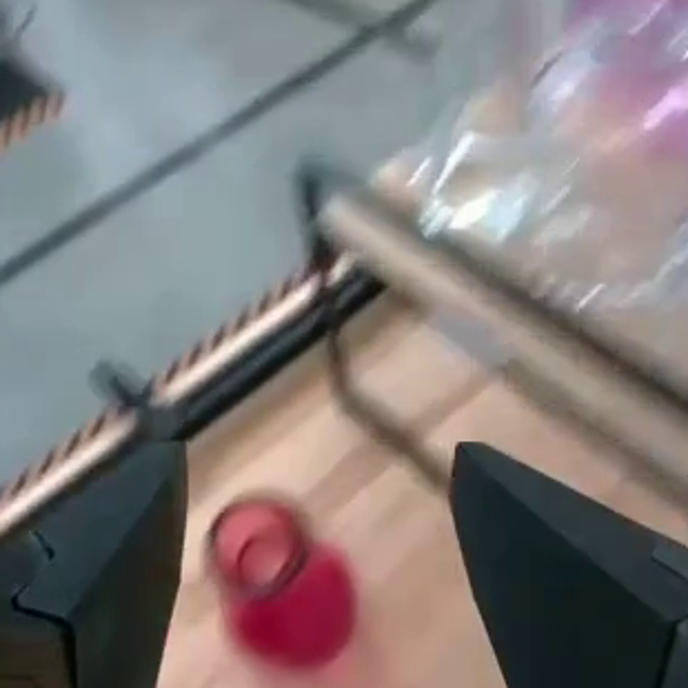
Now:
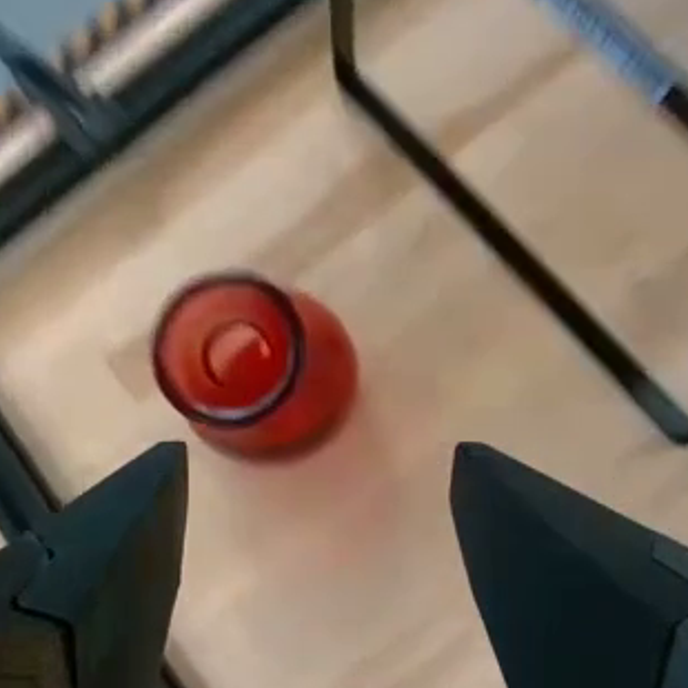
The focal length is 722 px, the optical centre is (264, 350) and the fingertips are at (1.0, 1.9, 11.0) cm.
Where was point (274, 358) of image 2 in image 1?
[287, 554]
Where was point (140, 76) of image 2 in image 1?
[207, 385]
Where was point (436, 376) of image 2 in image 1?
[419, 606]
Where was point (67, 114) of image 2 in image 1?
[148, 414]
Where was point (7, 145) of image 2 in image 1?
[89, 448]
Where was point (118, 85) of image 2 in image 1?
[190, 391]
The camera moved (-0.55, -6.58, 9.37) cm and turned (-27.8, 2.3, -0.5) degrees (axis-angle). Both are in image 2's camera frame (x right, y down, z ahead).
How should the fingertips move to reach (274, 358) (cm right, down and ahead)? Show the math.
Same point in image 1: (287, 554)
Lens distortion: small
Corrected for the turn = (287, 554) rotated by (27.8, -2.3, 0.5) degrees = (257, 196)
Parallax in y = 196 - 358 = -162 px
Pixels from centre = 196 - 350 = -154 px
Depth = (focal length * move down - pixels from centre * move ahead) / parallax = (722 * (-6.58) - (-154) * 9.37) / (-162) = (-4750.76 - (-1442.98)) / (-162) = -3307.78 / (-162) = 20.4 cm
Right of the camera = (x - centre x) * depth / focal length = (274 - 264) * 20.4 / 722 = 0.3 cm
Down from the camera = (y - centre y) * depth / focal length = (358 - 350) * 20.4 / 722 = 0.2 cm
Offset = (right, down, depth) - fingertips = (0.3, 0.2, 20.4) - (1.0, 1.9, 11.0) = (-0.7, -1.7, 9.4) cm
If I closed now, would that point be between the fingertips? no
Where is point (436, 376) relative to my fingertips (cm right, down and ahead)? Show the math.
Same point in image 1: (419, 606)
Lens distortion: small
Corrected for the turn = (419, 606) rotated by (27.8, -2.3, 0.5) degrees = (381, 246)
Parallax in y = 246 - 376 = -130 px
Pixels from centre = 246 - 350 = -104 px
Depth = (focal length * move down - pixels from centre * move ahead) / parallax = (722 * (-6.58) - (-104) * 9.37) / (-130) = (-4750.76 - (-974.48)) / (-130) = -3776.28 / (-130) = 29.0 cm
Right of the camera = (x - centre x) * depth / focal length = (436 - 264) * 29.0 / 722 = 6.9 cm
Down from the camera = (y - centre y) * depth / focal length = (376 - 350) * 29.0 / 722 = 1.0 cm
Offset = (right, down, depth) - fingertips = (6.9, 1.0, 29.0) - (1.0, 1.9, 11.0) = (5.9, -0.9, 18.0) cm
If I closed now, would that point be between the fingertips? no
